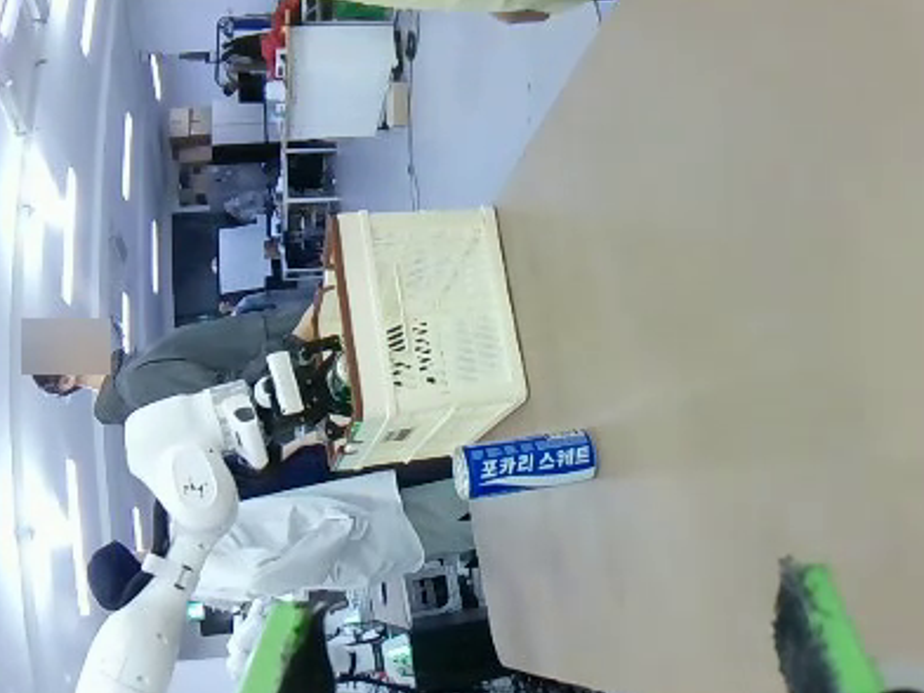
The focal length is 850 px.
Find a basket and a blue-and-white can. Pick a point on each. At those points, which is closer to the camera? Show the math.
Basket: pixel (425, 298), depth ≈ 96.8 cm
Blue-and-white can: pixel (550, 458), depth ≈ 81.1 cm
Compare the depths: 81.1 < 96.8
Answer: blue-and-white can
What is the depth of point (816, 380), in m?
0.497
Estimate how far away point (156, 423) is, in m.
1.009
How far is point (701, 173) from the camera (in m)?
0.593
